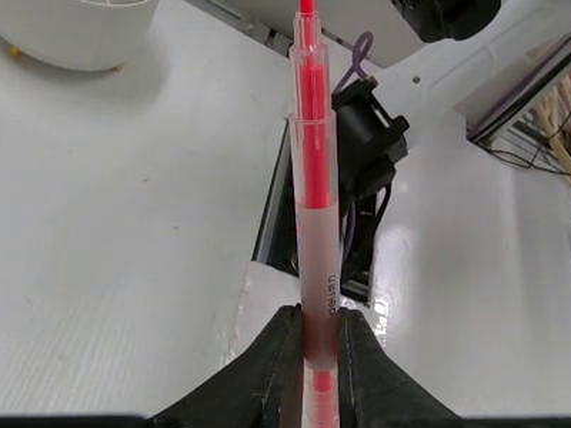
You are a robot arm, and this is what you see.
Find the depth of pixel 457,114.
Around 841 mm.
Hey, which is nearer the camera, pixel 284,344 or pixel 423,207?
Pixel 284,344.
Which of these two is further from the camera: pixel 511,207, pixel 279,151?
Pixel 511,207.
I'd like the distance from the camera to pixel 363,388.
Around 87 mm.
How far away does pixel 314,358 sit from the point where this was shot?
Around 132 mm.
